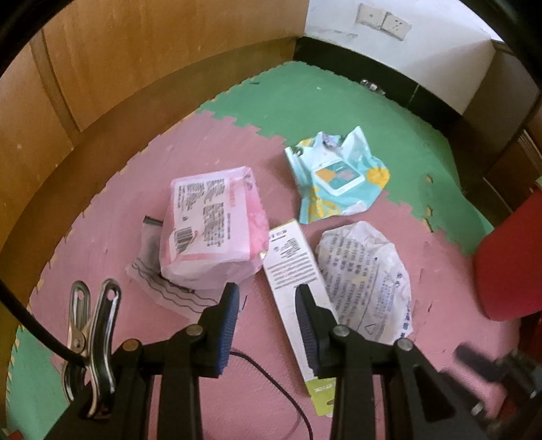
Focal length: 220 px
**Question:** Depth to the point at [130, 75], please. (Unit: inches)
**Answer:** 8.3 in

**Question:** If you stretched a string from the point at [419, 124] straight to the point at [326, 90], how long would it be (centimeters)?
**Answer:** 35.9 cm

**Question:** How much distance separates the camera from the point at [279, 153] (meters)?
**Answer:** 0.374 m

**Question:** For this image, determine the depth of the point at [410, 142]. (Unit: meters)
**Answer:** 0.485 m

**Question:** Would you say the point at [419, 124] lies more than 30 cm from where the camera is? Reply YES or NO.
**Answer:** YES

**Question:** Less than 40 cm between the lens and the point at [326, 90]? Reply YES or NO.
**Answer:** NO

